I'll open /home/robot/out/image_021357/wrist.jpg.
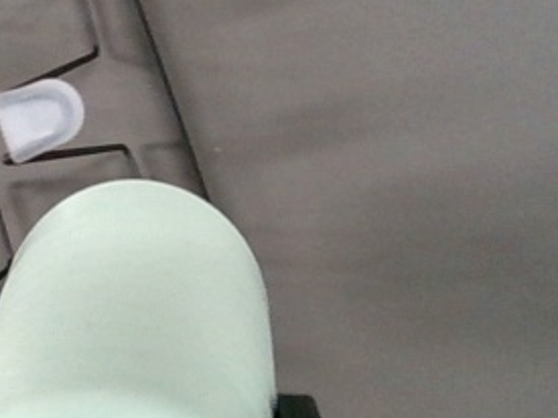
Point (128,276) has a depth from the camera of 15.3cm.
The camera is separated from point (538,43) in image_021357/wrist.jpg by 36.1cm.
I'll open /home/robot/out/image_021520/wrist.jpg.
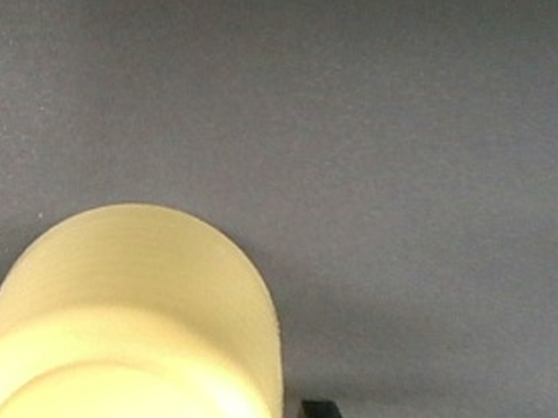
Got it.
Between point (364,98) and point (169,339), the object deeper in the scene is point (364,98).
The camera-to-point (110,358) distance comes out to 11.8cm.
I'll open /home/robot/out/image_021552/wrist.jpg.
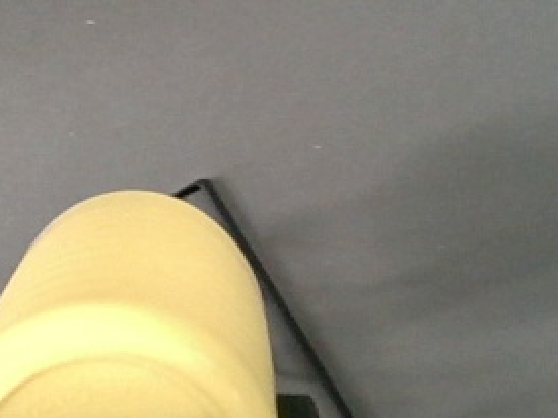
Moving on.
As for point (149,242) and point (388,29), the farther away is point (388,29).
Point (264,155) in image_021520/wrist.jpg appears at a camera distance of 20.3cm.
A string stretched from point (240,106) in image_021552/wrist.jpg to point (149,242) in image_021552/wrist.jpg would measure 21.5cm.
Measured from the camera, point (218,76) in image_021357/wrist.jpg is 36.3cm away.
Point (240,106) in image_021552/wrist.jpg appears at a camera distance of 36.2cm.
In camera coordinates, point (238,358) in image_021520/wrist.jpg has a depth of 13.0cm.
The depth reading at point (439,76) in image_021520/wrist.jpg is 20.8cm.
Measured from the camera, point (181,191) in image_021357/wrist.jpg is 20.1cm away.
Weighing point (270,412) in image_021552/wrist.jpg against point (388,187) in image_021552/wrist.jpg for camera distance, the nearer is point (270,412) in image_021552/wrist.jpg.
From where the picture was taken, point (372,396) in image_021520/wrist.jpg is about 21.3cm away.
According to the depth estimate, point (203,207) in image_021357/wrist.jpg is 19.7cm from the camera.
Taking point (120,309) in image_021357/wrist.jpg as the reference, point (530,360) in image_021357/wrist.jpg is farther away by 25.8cm.
